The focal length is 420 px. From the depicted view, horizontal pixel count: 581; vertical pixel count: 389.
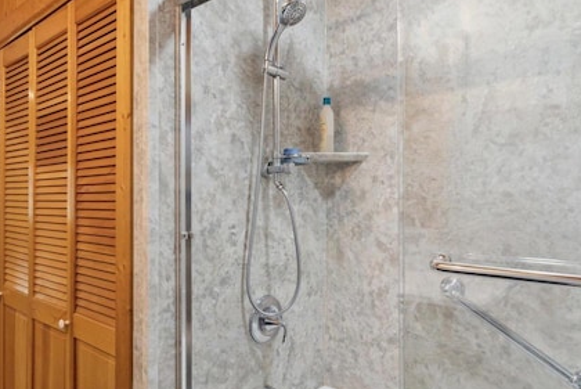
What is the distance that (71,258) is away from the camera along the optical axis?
5.21ft

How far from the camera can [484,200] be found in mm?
1406

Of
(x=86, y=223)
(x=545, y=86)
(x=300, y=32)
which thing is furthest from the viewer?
(x=300, y=32)

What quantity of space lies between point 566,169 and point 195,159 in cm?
115

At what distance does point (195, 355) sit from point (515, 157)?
1.22m

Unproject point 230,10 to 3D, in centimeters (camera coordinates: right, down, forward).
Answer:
(-22, -66, 151)

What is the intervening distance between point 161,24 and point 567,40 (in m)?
1.24

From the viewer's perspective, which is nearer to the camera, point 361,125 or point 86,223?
point 86,223

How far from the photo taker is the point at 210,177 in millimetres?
1433

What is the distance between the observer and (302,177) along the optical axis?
6.03ft

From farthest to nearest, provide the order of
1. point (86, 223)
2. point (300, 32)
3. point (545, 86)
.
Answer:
point (300, 32), point (86, 223), point (545, 86)

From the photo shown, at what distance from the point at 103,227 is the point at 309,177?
2.85 feet

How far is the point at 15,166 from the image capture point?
6.53 feet

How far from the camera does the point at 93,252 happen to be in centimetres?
151

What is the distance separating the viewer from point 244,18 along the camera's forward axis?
1557 mm

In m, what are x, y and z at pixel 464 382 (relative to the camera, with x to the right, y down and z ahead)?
(0.59, 0.64, 1.44)

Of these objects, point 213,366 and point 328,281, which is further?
point 328,281

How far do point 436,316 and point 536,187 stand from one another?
544 mm

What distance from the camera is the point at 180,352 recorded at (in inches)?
52.8

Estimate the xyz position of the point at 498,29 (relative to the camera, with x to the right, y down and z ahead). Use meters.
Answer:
(0.68, -0.54, 1.38)

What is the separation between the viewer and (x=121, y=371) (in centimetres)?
134

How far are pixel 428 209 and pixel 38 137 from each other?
164 cm

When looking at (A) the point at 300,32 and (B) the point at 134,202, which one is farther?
(A) the point at 300,32
